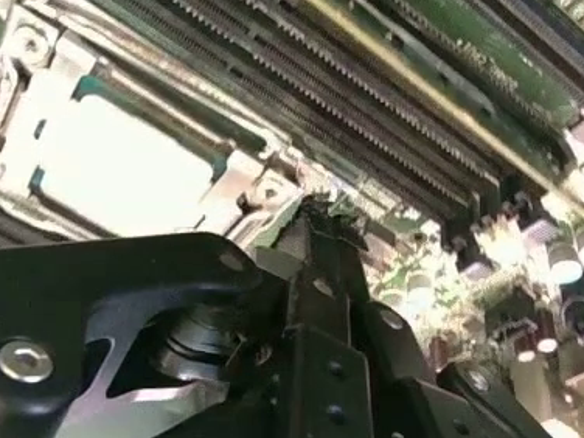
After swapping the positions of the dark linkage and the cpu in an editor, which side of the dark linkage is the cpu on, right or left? Right.
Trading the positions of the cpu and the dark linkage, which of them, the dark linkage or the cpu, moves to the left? The dark linkage.
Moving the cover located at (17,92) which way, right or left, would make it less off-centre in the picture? Right.
